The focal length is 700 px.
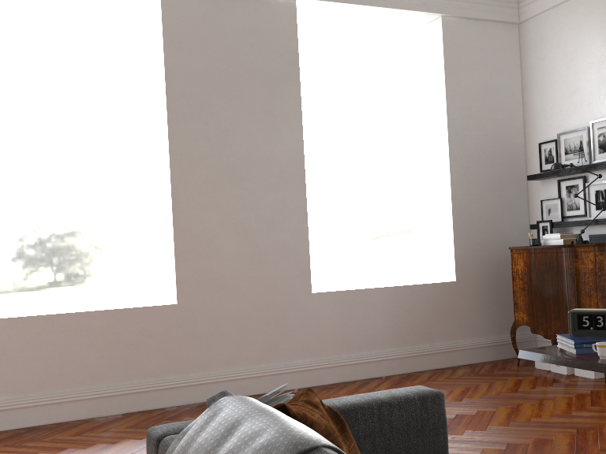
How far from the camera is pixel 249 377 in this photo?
6.29 meters

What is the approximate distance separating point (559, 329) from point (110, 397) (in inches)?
157

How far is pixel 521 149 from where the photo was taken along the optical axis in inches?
301

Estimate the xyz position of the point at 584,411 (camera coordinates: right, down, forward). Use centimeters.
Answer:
(204, 134, 497)

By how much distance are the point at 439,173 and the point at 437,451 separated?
4.85 meters

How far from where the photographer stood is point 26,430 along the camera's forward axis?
17.9 feet

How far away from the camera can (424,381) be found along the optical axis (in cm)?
643

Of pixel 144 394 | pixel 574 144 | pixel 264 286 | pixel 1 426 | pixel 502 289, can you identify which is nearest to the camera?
pixel 1 426

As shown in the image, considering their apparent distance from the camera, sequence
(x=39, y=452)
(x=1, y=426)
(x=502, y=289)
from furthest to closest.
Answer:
1. (x=502, y=289)
2. (x=1, y=426)
3. (x=39, y=452)

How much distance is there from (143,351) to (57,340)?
69cm

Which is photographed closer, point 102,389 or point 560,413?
point 560,413

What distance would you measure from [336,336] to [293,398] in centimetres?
400

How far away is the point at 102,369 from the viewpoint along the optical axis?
583cm

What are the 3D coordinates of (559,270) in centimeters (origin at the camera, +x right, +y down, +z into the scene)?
(233, 40, 627)

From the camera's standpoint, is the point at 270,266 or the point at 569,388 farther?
the point at 270,266

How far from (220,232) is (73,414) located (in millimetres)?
1948

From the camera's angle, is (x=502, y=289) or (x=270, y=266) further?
(x=502, y=289)

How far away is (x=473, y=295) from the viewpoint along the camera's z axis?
729 centimetres

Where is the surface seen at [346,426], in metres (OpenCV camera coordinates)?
(0.16, 0.76, 2.64)

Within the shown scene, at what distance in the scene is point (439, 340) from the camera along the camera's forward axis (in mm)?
7107

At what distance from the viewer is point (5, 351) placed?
5.56 metres

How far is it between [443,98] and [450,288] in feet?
6.54

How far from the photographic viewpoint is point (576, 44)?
22.7 ft
